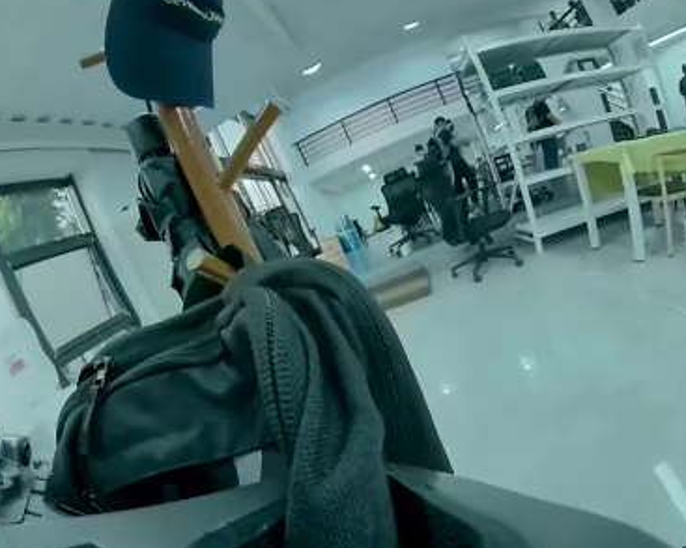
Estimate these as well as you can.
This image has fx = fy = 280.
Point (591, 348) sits 0.94 m from the camera.
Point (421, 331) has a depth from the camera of 1.86 m.
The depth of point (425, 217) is 3.56 m.
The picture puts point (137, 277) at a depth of 2.21 m.
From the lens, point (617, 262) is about 1.42 m away.
